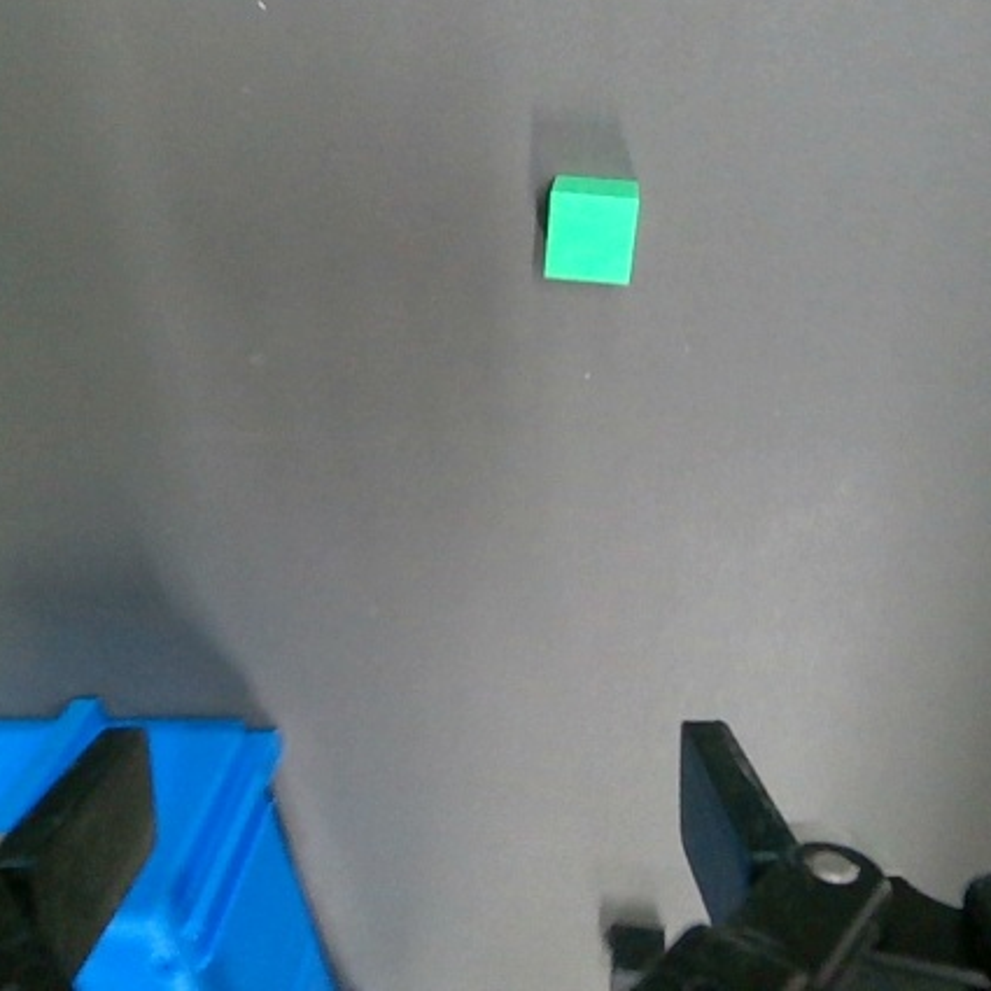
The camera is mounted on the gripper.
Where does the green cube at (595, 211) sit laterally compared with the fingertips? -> About 5.7cm right, I think.
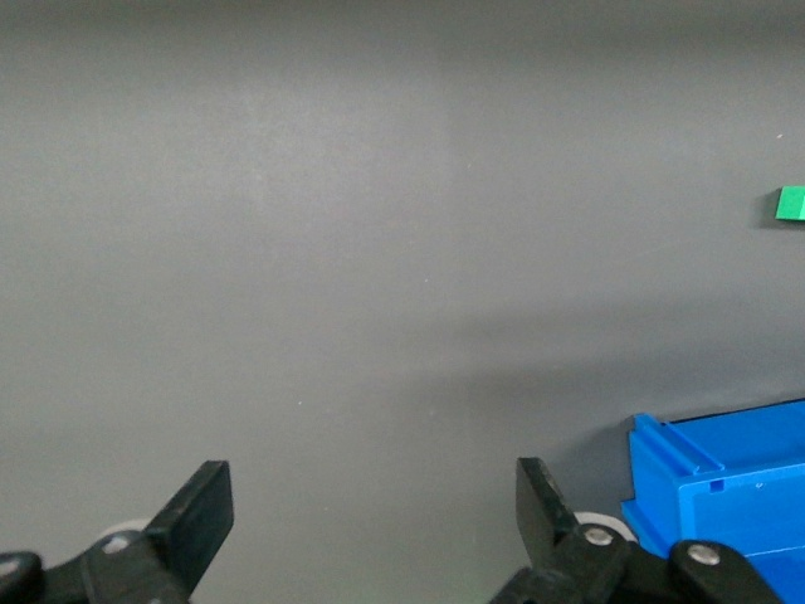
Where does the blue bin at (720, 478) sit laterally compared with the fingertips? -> About 29.7cm right, I think.
